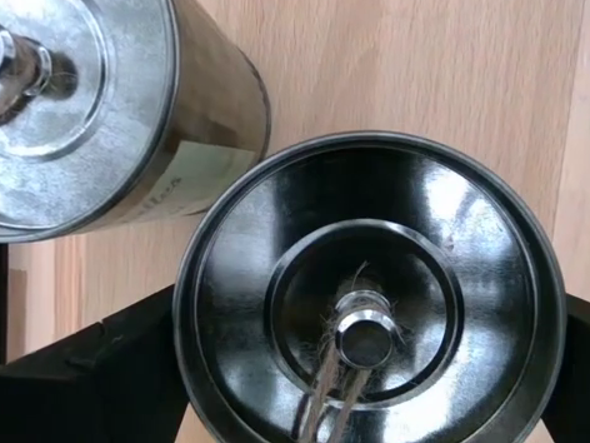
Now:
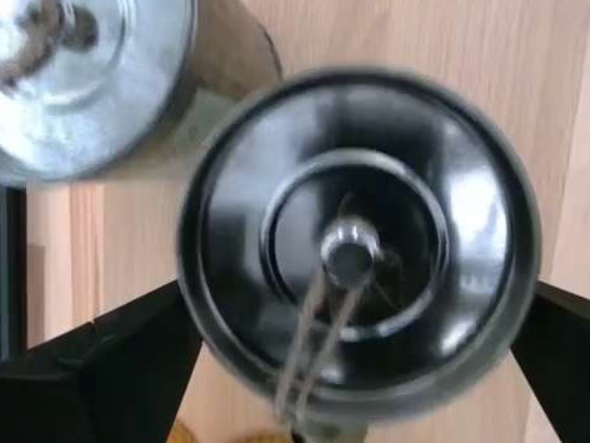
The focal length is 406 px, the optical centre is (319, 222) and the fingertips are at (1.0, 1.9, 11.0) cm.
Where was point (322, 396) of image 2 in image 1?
out of view
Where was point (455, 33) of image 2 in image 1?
[444, 67]
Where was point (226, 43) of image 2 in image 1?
[211, 91]
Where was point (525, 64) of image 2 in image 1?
[514, 98]
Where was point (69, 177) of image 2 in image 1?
[45, 230]
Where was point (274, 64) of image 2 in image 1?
[262, 101]
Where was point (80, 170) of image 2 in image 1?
[56, 224]
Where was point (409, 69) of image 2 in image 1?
[398, 103]
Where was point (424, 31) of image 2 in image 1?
[413, 66]
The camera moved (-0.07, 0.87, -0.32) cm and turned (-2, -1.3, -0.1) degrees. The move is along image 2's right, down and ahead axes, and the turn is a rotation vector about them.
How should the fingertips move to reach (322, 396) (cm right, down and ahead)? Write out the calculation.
In image 1: out of view, so can't triangulate
Depth by eye ≈ 8.5 cm
Right of the camera = (x - centre x) * depth / focal length = (322 - 319) * 8.5 / 406 = 0.1 cm
Down from the camera = (y - centre y) * depth / focal length = (396 - 222) * 8.5 / 406 = 3.6 cm
Offset = (right, down, depth) - fingertips = (0.1, 3.6, 8.5) - (1.0, 1.9, 11.0) = (-0.9, 1.7, -2.5) cm
Would the fingertips close on that exact spot? maybe
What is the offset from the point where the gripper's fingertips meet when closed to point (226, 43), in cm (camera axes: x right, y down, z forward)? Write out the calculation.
In image 1: (211, 91)
Lens distortion: small
Corrected for the turn = (211, 91) rotated by (2, 1.3, 0.1) degrees = (220, 76)
Parallax in y = 76 - 43 = 33 px
Pixels from centre = 76 - 222 = -146 px
Depth = (focal length * move down - pixels from centre * move ahead) / parallax = (406 * 0.87 - (-146) * (-0.32)) / 33 = (353.22 - 46.72) / 33 = 306.5 / 33 = 9.3 cm
Right of the camera = (x - centre x) * depth / focal length = (226 - 319) * 9.3 / 406 = -2.1 cm
Down from the camera = (y - centre y) * depth / focal length = (43 - 222) * 9.3 / 406 = -4.1 cm
Offset = (right, down, depth) - fingertips = (-2.1, -4.1, 9.3) - (1.0, 1.9, 11.0) = (-3.1, -6.0, -1.7) cm
Would the fingertips close on that exact spot? no
